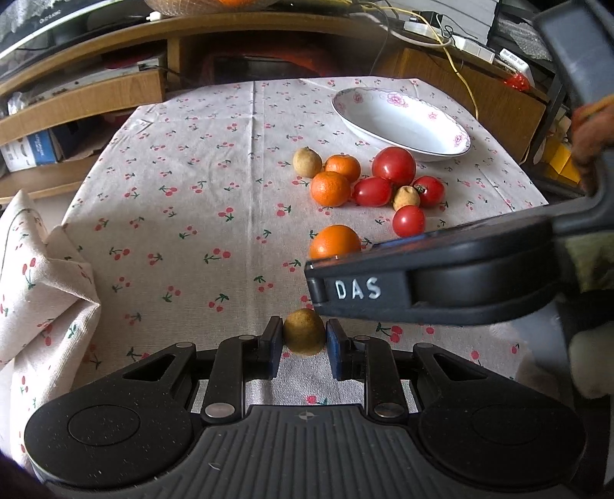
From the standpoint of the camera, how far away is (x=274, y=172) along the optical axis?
263mm

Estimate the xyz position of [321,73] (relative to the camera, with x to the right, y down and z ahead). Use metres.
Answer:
(0.027, -0.335, 0.441)

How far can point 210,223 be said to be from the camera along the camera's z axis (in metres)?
0.214

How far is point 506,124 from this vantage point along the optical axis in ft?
1.664

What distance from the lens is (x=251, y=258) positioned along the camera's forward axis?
19.9cm

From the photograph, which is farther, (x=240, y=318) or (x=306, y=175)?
(x=306, y=175)

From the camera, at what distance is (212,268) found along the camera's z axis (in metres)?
0.190

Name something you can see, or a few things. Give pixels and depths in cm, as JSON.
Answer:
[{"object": "small brown fruit", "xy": [304, 331], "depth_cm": 13.8}]

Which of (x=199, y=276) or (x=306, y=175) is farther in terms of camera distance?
(x=306, y=175)

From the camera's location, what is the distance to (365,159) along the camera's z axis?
29.5 centimetres

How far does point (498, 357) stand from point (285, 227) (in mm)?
191

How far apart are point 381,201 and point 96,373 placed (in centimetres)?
25.0

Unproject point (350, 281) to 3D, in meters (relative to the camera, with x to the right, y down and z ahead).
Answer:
(0.015, 0.008, 0.095)

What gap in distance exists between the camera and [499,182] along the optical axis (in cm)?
30.7

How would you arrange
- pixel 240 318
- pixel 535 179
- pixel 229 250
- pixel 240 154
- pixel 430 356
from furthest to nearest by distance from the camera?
pixel 535 179
pixel 240 154
pixel 229 250
pixel 240 318
pixel 430 356

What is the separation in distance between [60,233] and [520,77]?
80.8cm

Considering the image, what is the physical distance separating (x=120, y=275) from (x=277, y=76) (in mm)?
476

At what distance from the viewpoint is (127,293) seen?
16.8 centimetres
